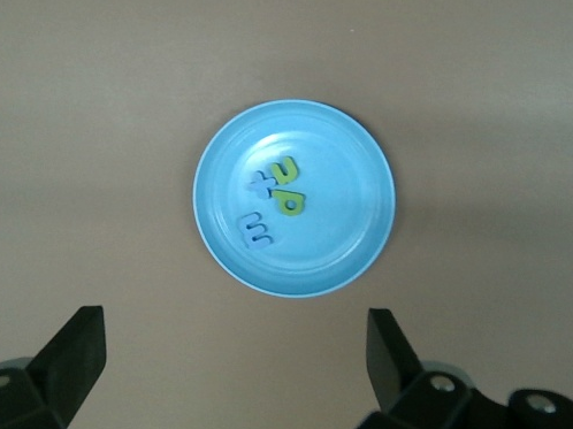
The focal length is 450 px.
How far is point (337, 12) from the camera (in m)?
0.443
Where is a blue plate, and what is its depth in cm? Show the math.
Location: (295, 193)
Edges: (193, 198), (394, 198)
Size in pixels = 394 - 193 = 201 px
Actual size: about 19.9 cm
Depth = focal length * actual size / size in pixels = 450 * 19.9 / 201 = 44.6 cm
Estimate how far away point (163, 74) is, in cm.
47.1
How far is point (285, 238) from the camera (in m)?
0.471
